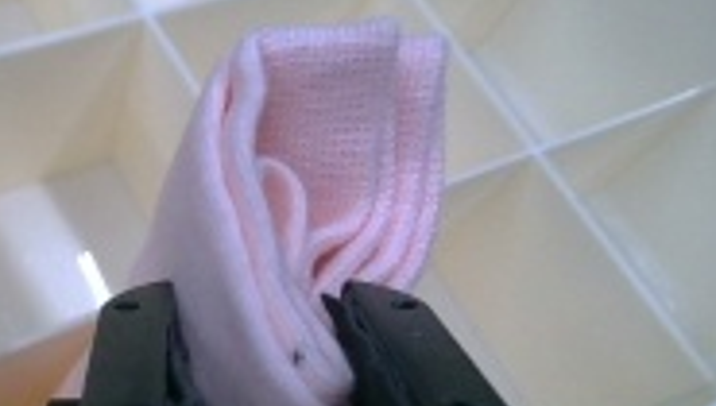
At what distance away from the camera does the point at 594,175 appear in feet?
0.730

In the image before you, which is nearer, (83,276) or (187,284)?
(187,284)

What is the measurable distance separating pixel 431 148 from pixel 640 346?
0.256 ft

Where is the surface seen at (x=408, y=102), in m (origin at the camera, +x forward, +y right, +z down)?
(0.119, 0.006, -0.013)

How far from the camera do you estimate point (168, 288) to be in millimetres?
95

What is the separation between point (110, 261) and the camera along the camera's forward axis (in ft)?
0.610

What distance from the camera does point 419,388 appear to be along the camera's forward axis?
77 millimetres

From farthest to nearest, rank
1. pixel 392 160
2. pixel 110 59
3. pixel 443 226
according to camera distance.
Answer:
1. pixel 443 226
2. pixel 110 59
3. pixel 392 160

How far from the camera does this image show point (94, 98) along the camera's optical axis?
6.93 inches

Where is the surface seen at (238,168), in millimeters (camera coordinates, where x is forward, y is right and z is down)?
(94, -13, -4)

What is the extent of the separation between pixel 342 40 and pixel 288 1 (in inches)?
3.44

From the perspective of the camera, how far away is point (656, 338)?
0.566 ft

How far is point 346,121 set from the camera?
0.110 metres

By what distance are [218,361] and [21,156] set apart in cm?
11.0

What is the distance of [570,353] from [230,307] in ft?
0.390

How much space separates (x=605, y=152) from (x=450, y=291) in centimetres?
4.8

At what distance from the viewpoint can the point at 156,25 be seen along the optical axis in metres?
0.169

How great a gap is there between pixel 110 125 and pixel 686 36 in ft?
0.451

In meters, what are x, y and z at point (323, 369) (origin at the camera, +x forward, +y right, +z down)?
(0.087, -0.004, 0.017)

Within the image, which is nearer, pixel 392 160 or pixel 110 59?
pixel 392 160

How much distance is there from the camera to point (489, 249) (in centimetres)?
19.7

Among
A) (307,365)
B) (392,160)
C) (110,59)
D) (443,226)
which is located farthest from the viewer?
(443,226)
